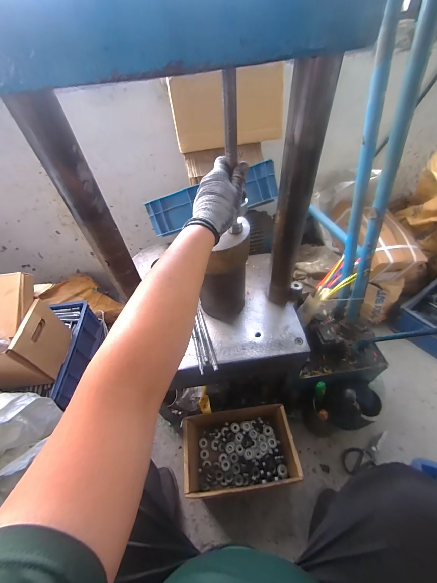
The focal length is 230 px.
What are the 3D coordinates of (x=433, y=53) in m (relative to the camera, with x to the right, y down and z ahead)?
(0.719, -0.795, 0.782)

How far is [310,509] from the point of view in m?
0.696

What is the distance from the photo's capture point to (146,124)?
2.687 feet

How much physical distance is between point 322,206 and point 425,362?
78.4 centimetres

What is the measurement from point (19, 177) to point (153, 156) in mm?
556

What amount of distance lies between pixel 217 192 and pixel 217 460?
81.4cm

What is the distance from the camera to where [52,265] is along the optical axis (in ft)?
3.938

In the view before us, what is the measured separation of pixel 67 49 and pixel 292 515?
1087 millimetres

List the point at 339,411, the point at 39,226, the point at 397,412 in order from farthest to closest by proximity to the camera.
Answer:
1. the point at 39,226
2. the point at 397,412
3. the point at 339,411

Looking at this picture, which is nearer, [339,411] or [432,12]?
[432,12]

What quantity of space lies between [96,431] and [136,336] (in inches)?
3.36

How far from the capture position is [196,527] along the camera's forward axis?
0.689m

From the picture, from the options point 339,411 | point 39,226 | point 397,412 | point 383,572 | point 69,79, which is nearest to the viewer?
point 69,79

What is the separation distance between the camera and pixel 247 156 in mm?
729

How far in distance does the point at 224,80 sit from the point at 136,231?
90.2cm

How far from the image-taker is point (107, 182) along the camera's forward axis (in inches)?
35.42

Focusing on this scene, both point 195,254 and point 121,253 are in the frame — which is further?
point 121,253

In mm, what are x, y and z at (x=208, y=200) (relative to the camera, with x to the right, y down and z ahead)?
(-17, -149, 383)

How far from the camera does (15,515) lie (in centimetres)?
16.4

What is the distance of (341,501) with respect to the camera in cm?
43.4

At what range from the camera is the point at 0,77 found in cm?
24.9

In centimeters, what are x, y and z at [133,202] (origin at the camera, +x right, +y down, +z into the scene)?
(-35.9, -37.4, 98.7)

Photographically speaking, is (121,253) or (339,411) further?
(339,411)
